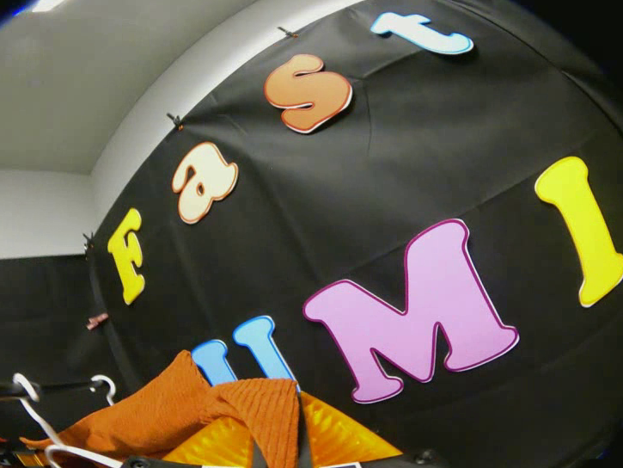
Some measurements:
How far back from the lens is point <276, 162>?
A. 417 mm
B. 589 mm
B.
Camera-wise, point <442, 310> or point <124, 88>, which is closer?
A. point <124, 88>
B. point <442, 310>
B.
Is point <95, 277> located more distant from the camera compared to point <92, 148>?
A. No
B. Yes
A.
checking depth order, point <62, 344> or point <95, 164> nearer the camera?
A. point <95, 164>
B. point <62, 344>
B.
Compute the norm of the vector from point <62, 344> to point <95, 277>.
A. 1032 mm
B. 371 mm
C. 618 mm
B.
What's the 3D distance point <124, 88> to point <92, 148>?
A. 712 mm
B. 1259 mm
A.
